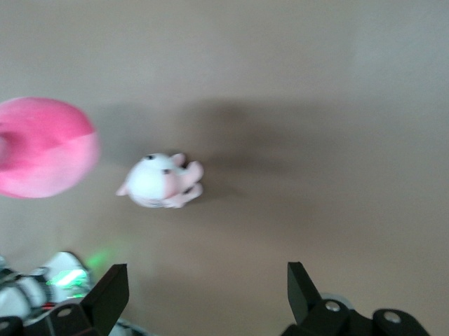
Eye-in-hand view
From the end effector fingertips to the small pale plush at pixel x=158, y=182 it is thirty-nine centimetres.
